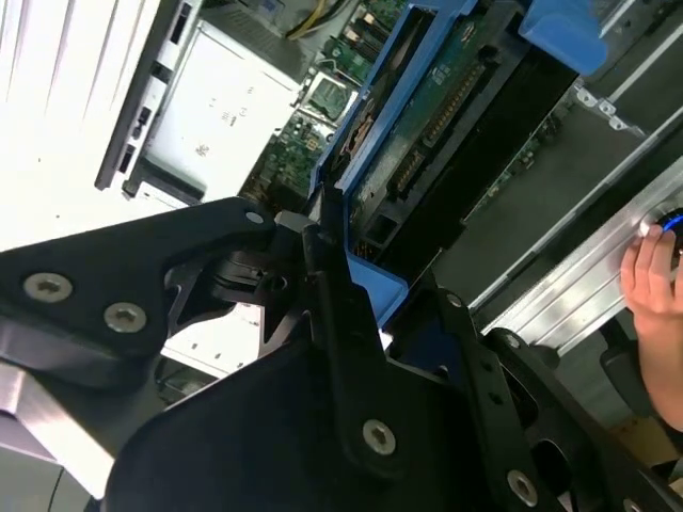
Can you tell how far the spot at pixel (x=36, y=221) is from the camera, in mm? 564
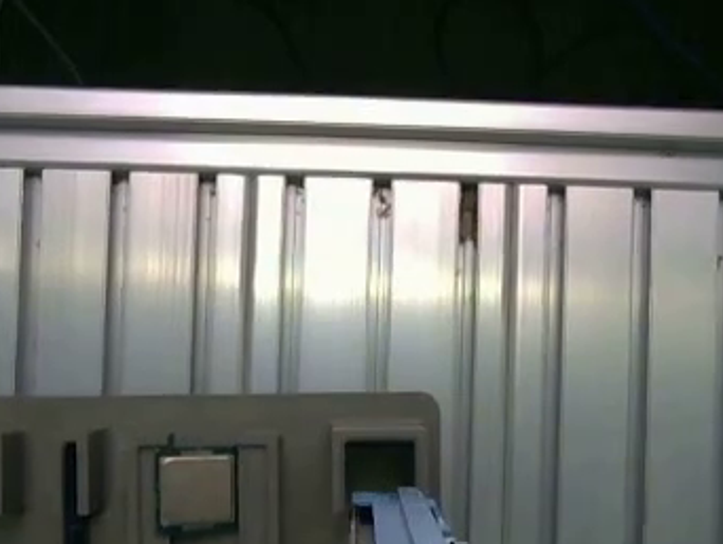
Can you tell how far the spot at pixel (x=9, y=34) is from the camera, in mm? 1256
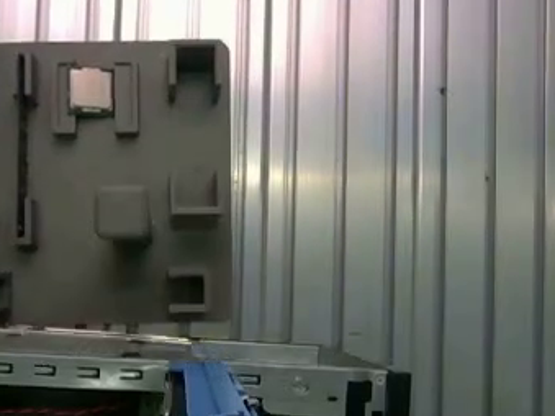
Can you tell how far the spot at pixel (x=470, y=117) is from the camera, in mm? 557
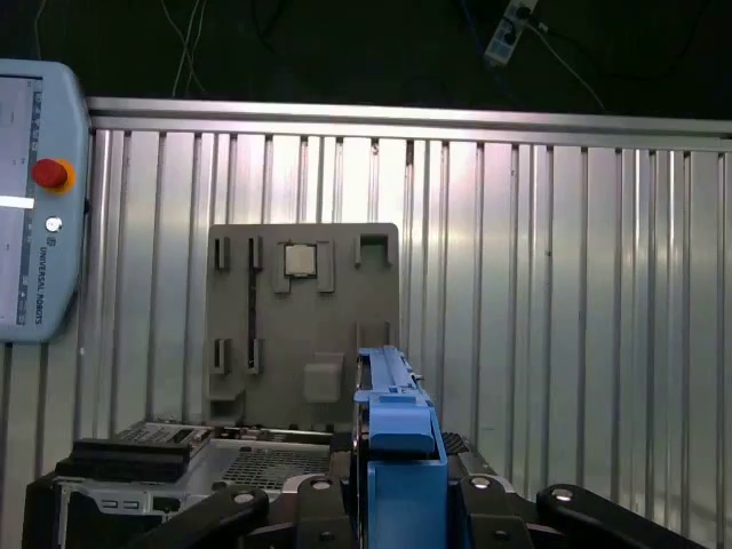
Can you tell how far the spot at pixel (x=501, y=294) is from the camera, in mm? 511
